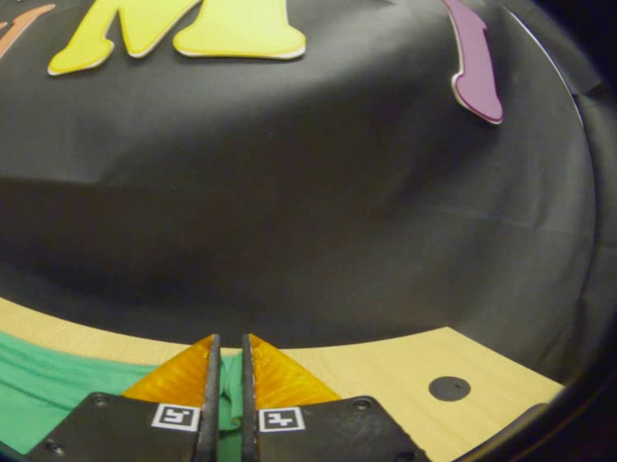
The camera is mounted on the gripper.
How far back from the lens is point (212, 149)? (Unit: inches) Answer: 8.7
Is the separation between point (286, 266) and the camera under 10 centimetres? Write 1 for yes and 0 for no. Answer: 0
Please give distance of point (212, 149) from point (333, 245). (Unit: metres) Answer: 0.162
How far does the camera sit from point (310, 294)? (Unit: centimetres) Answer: 28.3
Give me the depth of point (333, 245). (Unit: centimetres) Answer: 27.6
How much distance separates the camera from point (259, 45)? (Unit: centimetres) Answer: 21.0
